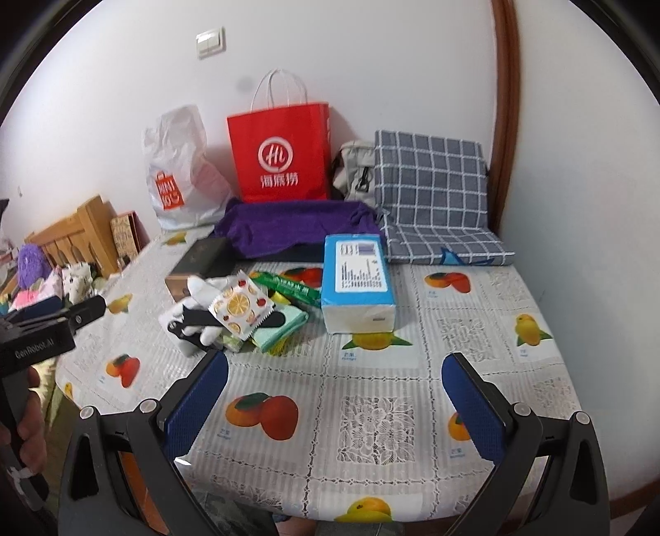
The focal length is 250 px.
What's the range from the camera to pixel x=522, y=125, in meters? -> 0.442 m
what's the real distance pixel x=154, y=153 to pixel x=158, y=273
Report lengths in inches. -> 11.6 in
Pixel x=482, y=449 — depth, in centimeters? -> 6.2 cm
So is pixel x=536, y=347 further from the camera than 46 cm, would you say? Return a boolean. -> False
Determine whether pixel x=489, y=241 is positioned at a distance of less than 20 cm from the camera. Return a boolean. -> False
